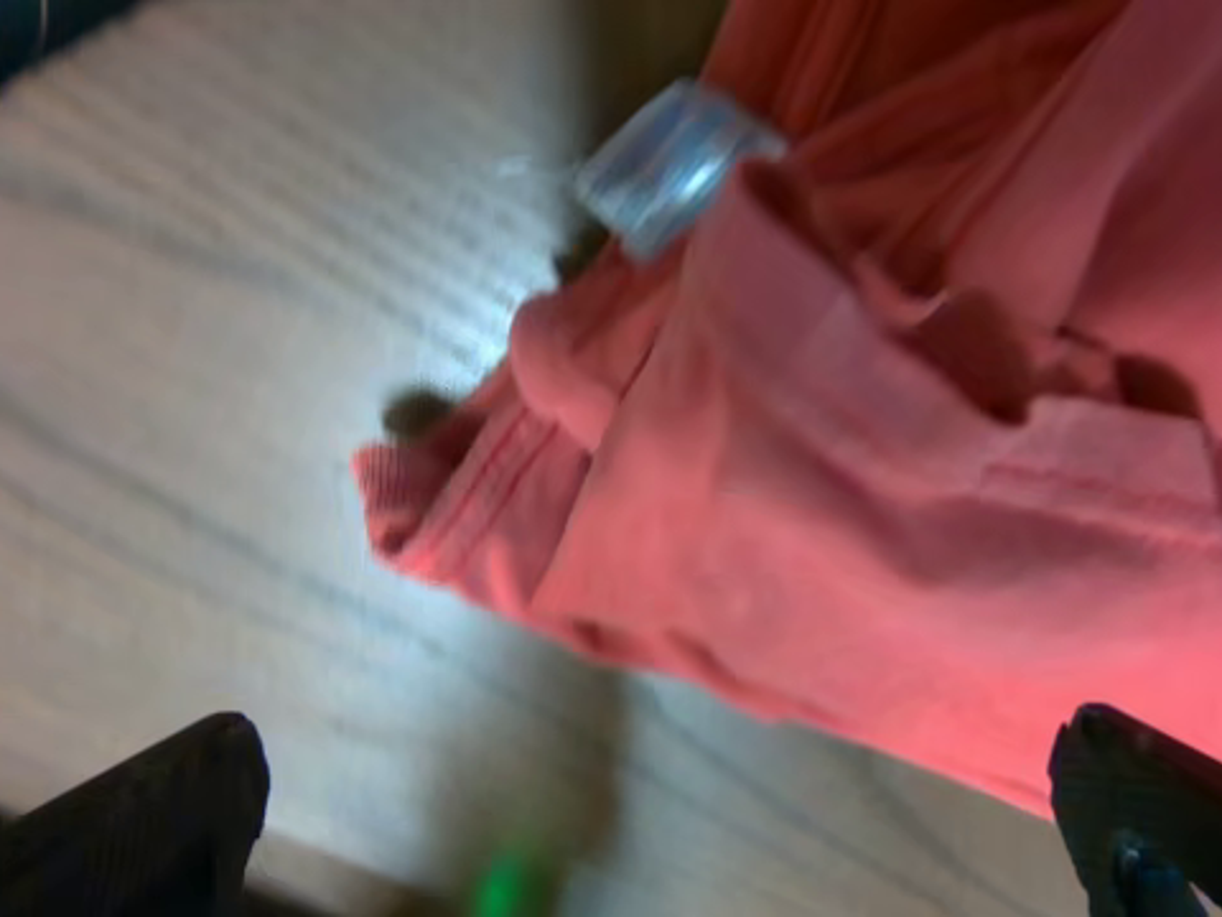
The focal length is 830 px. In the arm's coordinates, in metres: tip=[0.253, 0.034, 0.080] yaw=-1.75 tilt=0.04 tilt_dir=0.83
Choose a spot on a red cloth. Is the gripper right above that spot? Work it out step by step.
Red cloth: at (978, 457)
Where the gripper would land: (666, 537)
Gap right in the image ≈ 0.044 m
Gap up in the image ≈ 0.022 m
Image right, in the arm's axes = (cos(yaw), sin(yaw)) = (cos(-1.75), sin(-1.75)) = (-0.178, -0.984)
Image up, in the arm's axes = (-sin(yaw), cos(yaw)) = (0.984, -0.178)
Move = gap right * image right + gap up * image up = 0.044 * (-0.178, -0.984) + 0.022 * (0.984, -0.178) = (0.014, -0.047) m
New position = tip + move = (0.253, 0.034) + (0.014, -0.047) = (0.267, -0.013) m
Length of the move = sqrt(0.014^2 + (-0.047)^2) = 0.049 m
Lined up (within 0.02 m)? 0.049 >= 0.02, so no
